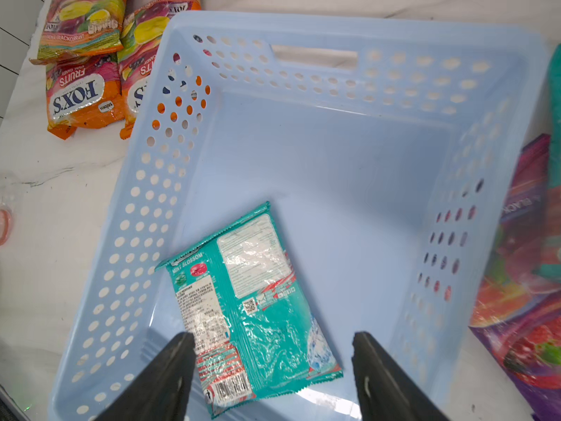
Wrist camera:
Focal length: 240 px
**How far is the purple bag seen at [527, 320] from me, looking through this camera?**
6.4 inches.

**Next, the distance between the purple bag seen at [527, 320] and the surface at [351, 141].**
6.8 inches.

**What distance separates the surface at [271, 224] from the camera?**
9.1 inches.

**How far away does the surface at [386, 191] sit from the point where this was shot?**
8.4 inches.

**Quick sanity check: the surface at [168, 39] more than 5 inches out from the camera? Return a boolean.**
True

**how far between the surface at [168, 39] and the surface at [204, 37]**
1.3 inches.

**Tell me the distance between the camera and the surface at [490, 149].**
5.3 inches.

